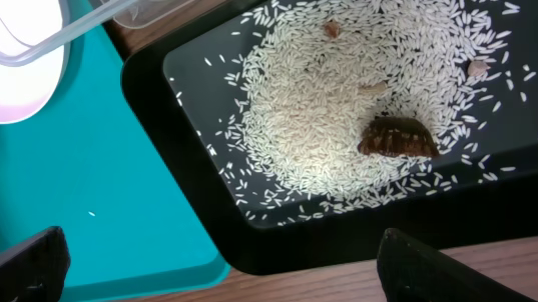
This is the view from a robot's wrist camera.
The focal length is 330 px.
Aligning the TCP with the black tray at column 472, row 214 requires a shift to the right.
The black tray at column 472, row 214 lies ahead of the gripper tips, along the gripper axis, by ten centimetres.
